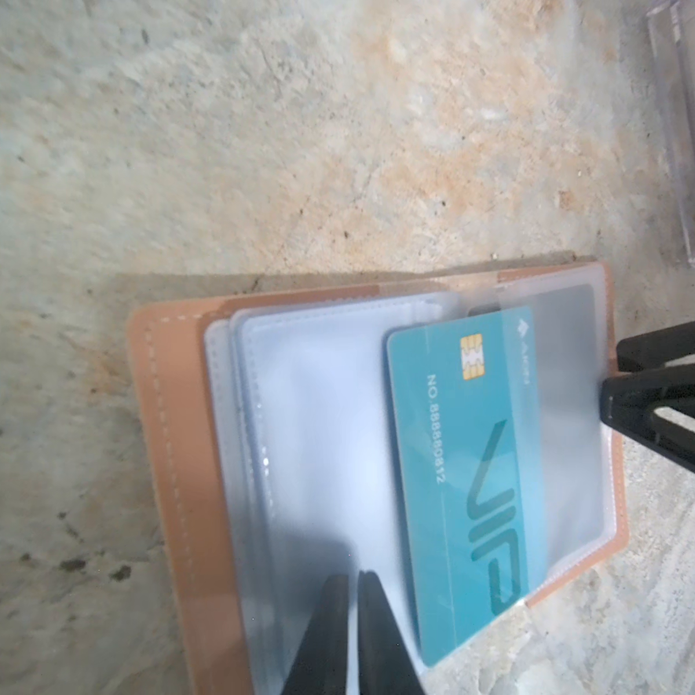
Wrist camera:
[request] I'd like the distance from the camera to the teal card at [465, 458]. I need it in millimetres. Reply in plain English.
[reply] The z-distance from the camera to the teal card at [465, 458] is 106 millimetres.
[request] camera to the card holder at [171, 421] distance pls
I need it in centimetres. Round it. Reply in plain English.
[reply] The card holder at [171, 421] appears at a camera distance of 8 centimetres.
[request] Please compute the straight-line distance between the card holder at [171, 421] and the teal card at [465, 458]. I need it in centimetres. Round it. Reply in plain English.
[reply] The Euclidean distance from the card holder at [171, 421] to the teal card at [465, 458] measures 7 centimetres.
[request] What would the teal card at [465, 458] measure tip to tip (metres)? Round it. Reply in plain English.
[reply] End to end, the teal card at [465, 458] spans about 0.08 metres.
